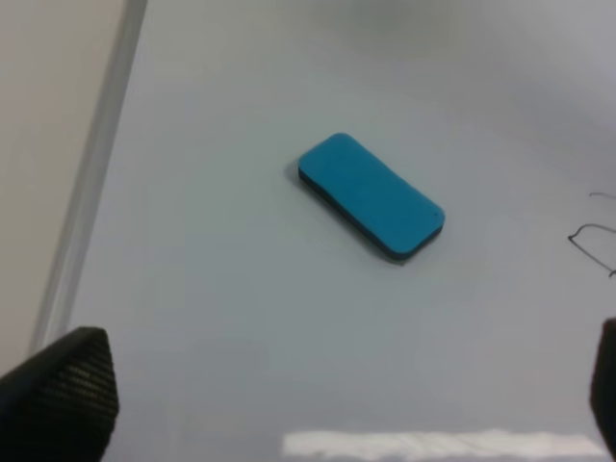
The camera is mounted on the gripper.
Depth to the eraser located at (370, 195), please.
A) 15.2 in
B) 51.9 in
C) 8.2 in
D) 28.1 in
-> A) 15.2 in
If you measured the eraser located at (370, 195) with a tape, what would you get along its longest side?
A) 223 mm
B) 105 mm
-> B) 105 mm
